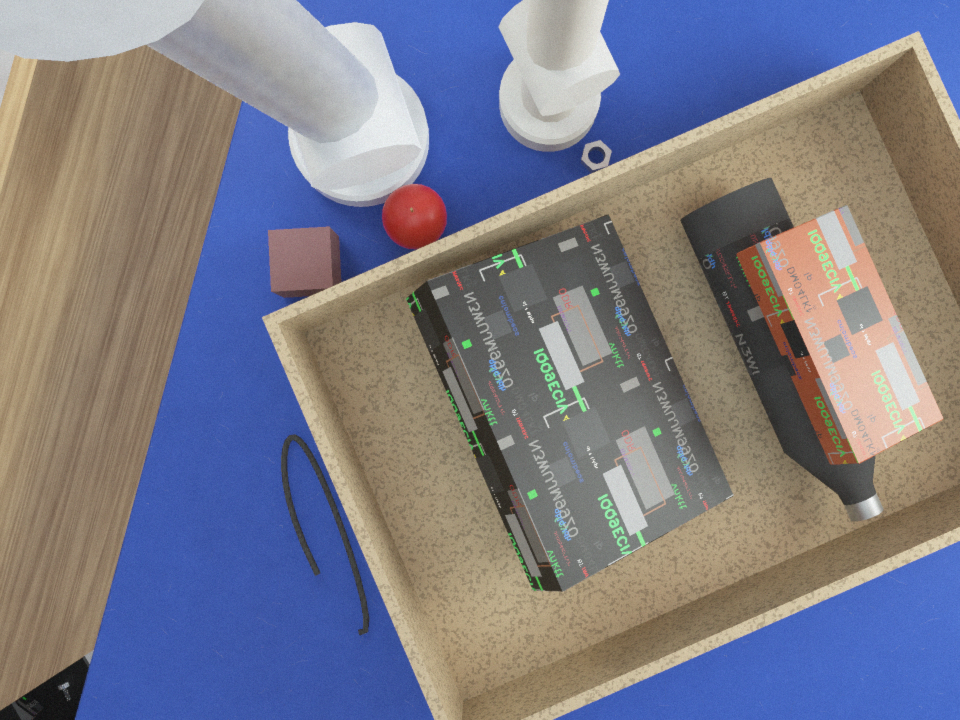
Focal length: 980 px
From where the picture was taken, the nut at pixel (600, 148) is about 37 inches away.
From where the picture was taken, the box at pixel (569, 401) is about 33 inches away.
From where the picture was taken, the spot at (38, 194) is about 35 inches away.
From where the picture was taken, the spot at (328, 165) is about 31 inches away.
From where the picture was taken, the block at pixel (303, 261) is about 35 inches away.
From where the picture was taken, the spot at (488, 443) is about 32 inches away.
